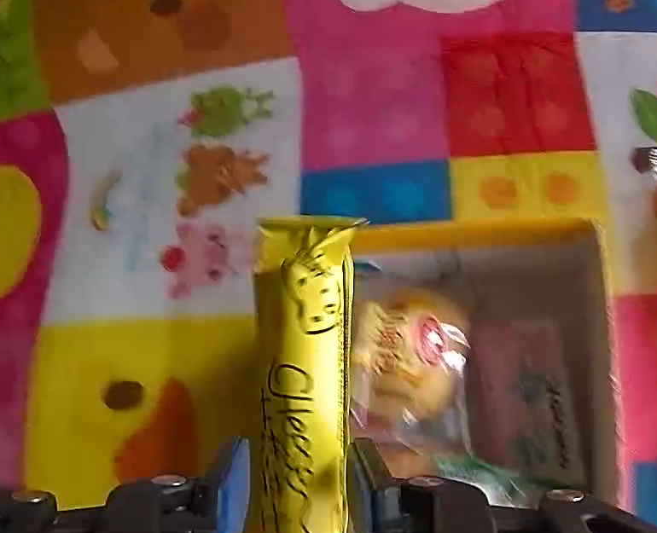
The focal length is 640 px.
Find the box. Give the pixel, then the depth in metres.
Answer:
(475, 230), 0.304 metres

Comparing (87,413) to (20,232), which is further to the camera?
(20,232)

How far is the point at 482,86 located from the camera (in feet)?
1.359

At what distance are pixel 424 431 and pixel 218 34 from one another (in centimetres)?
30.1

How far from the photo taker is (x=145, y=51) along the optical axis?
43.4 centimetres

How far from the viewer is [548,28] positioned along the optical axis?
1.333 feet

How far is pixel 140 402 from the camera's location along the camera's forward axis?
389 mm

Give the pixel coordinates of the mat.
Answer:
[373,8]

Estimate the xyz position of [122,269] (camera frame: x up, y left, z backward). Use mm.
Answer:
(-2, 145, -431)

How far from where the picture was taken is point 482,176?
393 millimetres

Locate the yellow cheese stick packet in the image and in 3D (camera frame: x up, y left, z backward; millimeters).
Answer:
(302, 409), at (-28, 5, -123)

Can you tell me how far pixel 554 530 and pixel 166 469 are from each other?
0.328 meters

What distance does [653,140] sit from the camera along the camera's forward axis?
371 mm

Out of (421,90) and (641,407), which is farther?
(421,90)

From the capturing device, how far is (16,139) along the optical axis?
0.485 m

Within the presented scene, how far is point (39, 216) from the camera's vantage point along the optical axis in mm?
487

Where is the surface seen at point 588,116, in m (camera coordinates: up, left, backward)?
(0.100, -0.173, -0.389)

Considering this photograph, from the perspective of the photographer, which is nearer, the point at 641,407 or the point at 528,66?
the point at 641,407

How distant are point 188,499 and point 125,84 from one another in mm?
418

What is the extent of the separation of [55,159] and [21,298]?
12.0 centimetres
